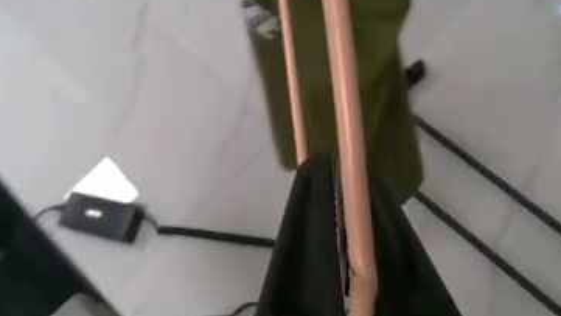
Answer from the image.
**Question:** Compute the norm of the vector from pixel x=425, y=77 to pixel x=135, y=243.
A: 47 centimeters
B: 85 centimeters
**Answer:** B

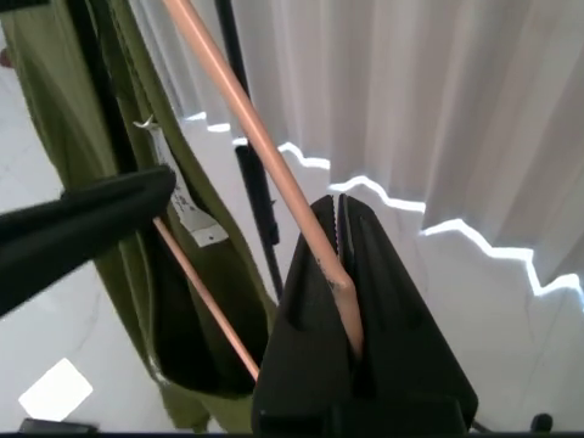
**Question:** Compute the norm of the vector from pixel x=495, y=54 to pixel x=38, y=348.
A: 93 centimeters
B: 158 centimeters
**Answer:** B

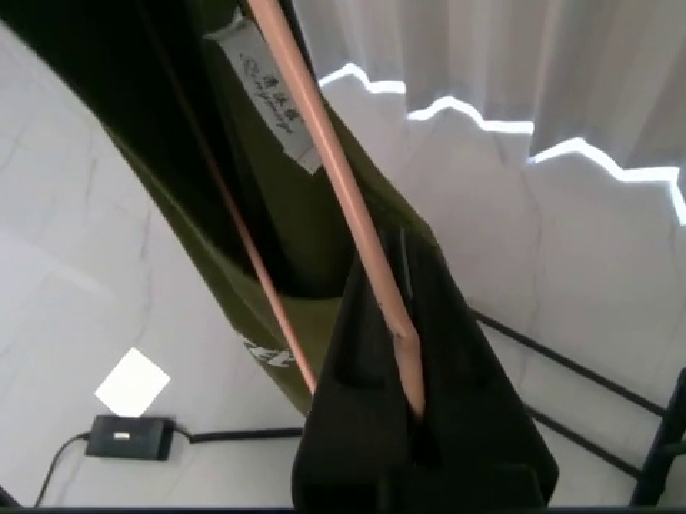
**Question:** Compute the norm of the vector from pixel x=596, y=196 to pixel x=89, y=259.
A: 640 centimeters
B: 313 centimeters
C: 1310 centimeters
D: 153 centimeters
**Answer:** D

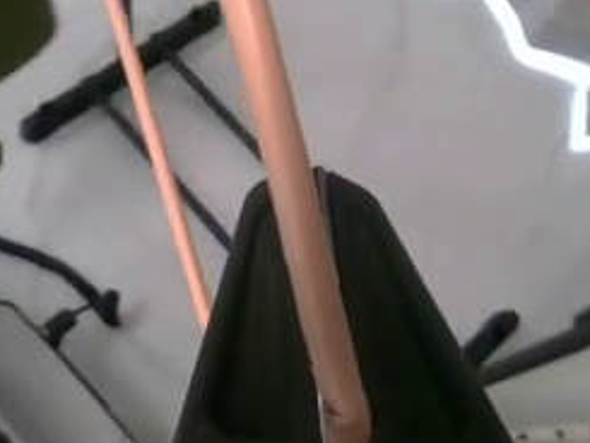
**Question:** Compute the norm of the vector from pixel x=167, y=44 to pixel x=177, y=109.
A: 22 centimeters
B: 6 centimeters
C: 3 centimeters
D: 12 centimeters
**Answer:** D

